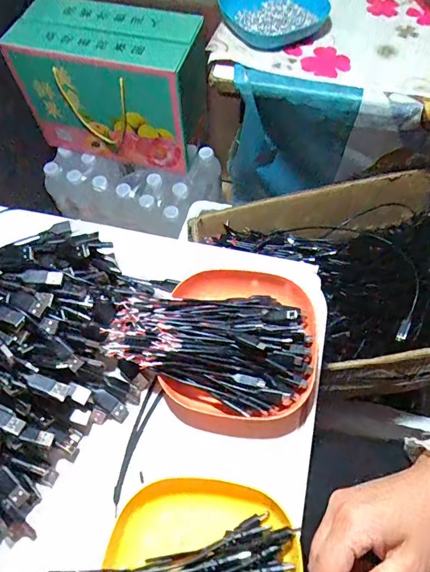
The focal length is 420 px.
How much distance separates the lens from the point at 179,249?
0.47 m

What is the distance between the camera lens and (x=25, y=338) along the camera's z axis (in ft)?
1.14

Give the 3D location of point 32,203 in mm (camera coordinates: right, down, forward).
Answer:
(-408, -184, 928)

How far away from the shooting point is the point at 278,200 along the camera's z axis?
65.4cm

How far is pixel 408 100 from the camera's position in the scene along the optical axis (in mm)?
518

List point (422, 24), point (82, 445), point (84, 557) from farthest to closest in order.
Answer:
1. point (422, 24)
2. point (82, 445)
3. point (84, 557)

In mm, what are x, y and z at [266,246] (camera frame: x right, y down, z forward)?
(75, -57, 599)

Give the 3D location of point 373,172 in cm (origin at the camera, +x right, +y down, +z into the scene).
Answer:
(25.2, -18.1, 66.0)

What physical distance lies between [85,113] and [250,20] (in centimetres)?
35.6

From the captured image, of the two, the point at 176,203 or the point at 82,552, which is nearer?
the point at 82,552

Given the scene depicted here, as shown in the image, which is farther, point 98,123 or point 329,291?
point 98,123

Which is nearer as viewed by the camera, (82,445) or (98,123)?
(82,445)

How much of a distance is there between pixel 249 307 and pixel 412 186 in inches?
16.93

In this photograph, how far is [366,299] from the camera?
23.65 inches

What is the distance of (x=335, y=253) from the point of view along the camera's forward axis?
61.1 centimetres

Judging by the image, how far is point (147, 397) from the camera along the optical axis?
0.39m

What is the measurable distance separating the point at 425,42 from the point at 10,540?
2.395 feet

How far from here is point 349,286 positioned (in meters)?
0.60

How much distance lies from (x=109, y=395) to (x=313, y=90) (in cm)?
44.2

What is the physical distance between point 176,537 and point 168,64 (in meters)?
0.67

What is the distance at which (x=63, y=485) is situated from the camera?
1.177ft

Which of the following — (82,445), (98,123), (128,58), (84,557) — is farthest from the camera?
(98,123)

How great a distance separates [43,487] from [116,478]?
62 mm
